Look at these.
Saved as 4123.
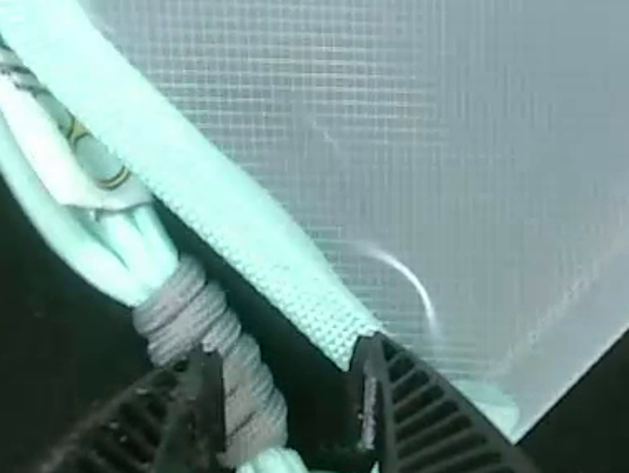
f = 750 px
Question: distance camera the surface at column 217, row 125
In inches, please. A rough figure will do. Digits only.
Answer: 6

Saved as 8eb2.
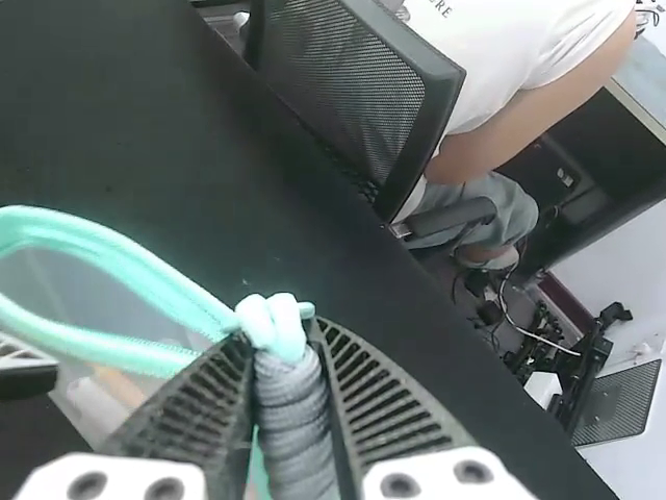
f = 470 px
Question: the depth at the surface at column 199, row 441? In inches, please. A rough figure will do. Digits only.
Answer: 3

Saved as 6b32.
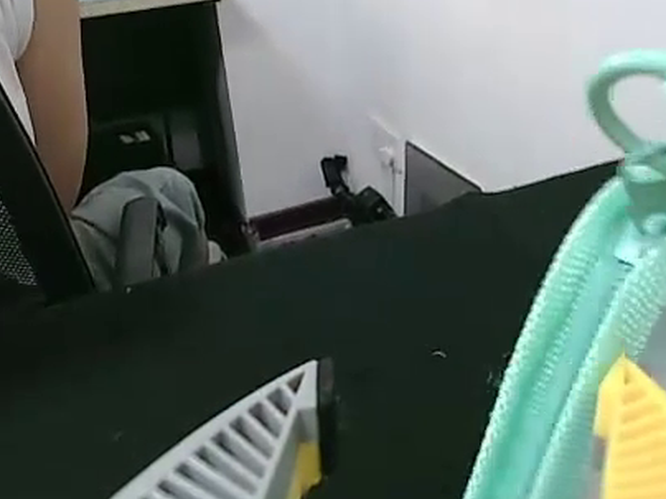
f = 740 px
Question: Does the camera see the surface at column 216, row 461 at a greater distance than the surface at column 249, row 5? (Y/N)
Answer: N

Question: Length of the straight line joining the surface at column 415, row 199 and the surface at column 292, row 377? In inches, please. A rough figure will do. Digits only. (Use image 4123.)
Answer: 2

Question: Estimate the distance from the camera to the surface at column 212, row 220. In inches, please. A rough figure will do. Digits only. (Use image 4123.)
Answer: 5

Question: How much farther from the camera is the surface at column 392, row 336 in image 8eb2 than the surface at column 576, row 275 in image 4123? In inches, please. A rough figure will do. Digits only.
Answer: 11

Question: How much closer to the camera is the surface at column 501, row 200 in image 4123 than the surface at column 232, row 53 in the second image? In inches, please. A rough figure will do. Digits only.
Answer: 15

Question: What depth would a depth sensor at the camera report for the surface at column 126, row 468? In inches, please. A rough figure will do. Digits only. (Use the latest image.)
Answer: 16

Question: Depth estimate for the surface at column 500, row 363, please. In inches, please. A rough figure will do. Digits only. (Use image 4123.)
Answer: 6

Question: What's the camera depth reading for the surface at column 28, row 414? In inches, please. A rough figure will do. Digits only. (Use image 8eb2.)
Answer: 12

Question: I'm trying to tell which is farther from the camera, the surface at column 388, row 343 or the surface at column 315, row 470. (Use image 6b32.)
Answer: surface at column 388, row 343

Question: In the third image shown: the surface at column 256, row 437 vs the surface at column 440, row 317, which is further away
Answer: surface at column 440, row 317

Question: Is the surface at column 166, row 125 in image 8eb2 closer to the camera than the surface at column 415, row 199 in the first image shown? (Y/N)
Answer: N

